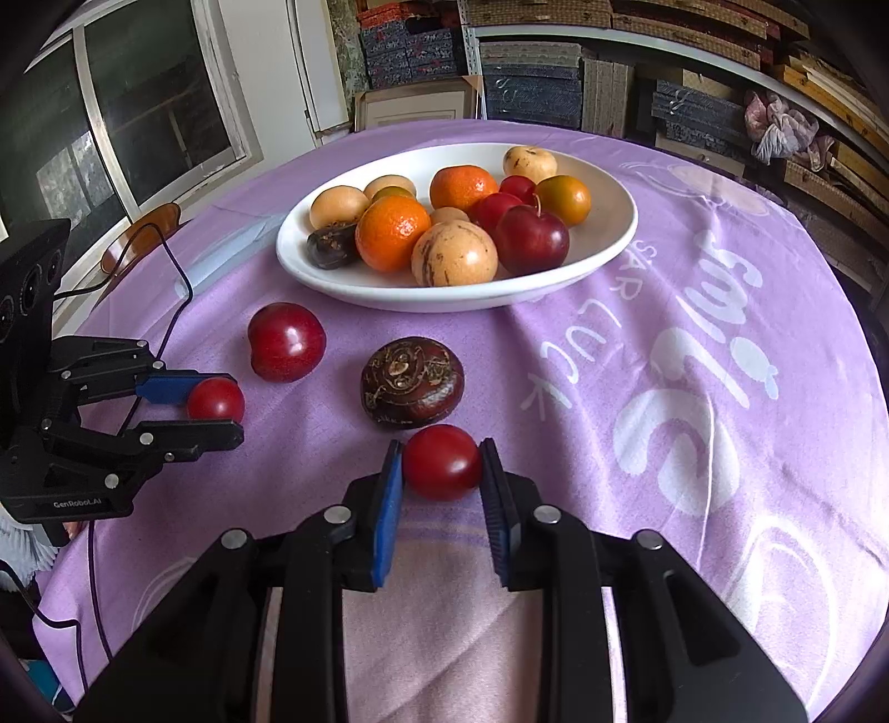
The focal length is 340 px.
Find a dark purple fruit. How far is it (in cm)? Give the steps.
Position in the image: (411, 380)
Edge pixels: (361, 382), (463, 382)
Span in pixels = 463 - 361 = 102 px
True span ≈ 4.1 cm
Distance = focal length · true span / span in pixels = 340 · 4.1 / 102 = 13.7 cm
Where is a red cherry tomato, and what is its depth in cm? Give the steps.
Position in the image: (439, 460)
Edge pixels: (402, 462), (482, 462)
Span in pixels = 482 - 402 = 80 px
True span ≈ 2.7 cm
Distance = focal length · true span / span in pixels = 340 · 2.7 / 80 = 11.5 cm
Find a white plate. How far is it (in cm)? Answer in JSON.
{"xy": [622, 219], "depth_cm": 17.7}
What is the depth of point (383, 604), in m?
0.097
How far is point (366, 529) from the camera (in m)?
0.077
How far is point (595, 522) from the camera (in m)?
0.103
